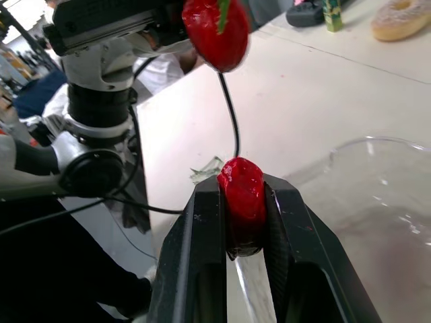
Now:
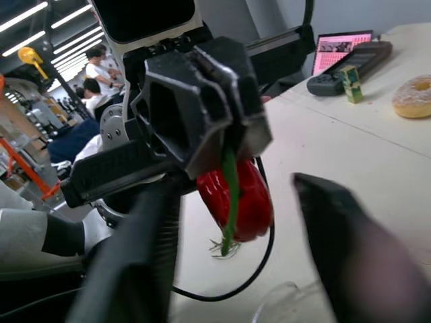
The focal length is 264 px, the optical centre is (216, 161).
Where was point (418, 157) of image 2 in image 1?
[391, 76]
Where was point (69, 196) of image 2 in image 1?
moved
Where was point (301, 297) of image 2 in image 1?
hidden
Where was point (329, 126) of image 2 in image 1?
[307, 56]
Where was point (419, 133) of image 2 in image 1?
[395, 54]
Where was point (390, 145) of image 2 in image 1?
[366, 68]
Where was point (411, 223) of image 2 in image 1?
[380, 135]
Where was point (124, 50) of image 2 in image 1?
out of view
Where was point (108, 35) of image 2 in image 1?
out of view
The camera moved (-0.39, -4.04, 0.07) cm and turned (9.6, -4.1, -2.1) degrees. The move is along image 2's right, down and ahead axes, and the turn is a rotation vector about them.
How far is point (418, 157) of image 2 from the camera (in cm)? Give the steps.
In image 1: (391, 76)
Lens distortion: small
With the camera's turn undone = (391, 76) rotated by (-9.6, 4.1, 2.1) degrees = (415, 126)
Shift in y = 126 - 157 = -31 px
Pixels from centre = 126 - 161 = -35 px
Depth = (focal length * move down - pixels from centre * move ahead) / shift = (264 * (-4.04) - (-35) * 0.07) / (-31) = (-1066.56 - (-2.45)) / (-31) = -1064.11 / (-31) = 34.3 cm
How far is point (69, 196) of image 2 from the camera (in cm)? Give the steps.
In image 1: it moved, so can't triangulate
Estimated depth ~ 10.9 cm
